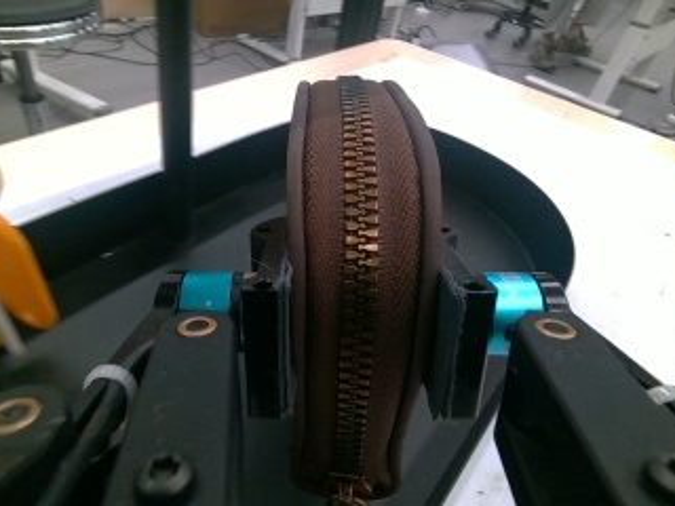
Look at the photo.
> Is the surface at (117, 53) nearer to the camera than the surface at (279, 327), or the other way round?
the surface at (279, 327)
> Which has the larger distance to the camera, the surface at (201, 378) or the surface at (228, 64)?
the surface at (228, 64)
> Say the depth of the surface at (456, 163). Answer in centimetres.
around 25.9 centimetres
